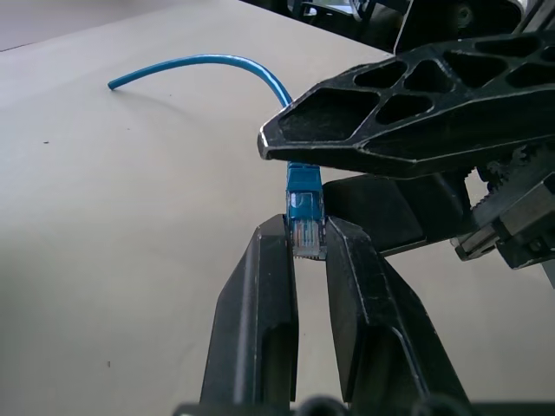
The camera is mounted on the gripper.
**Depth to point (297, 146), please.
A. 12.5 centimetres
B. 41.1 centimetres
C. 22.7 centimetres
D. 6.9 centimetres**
D.

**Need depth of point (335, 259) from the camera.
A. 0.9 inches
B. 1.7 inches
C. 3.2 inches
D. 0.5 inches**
C.

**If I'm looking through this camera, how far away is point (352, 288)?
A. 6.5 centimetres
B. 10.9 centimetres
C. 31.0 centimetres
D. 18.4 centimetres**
A.

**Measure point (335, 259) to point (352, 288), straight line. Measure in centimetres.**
1.7 centimetres

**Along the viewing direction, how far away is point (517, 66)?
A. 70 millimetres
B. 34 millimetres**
A.

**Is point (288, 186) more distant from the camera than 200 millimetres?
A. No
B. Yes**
A.

